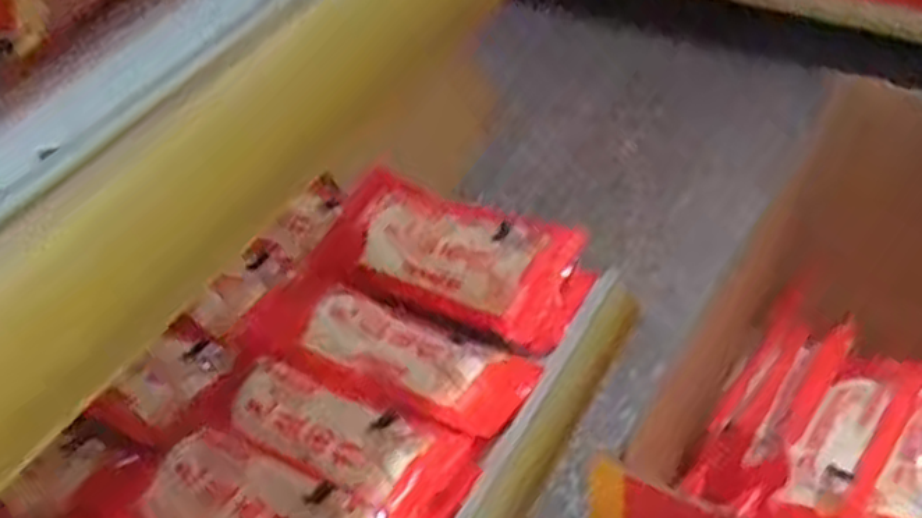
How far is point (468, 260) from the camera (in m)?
0.605
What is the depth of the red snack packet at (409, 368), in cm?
56.0
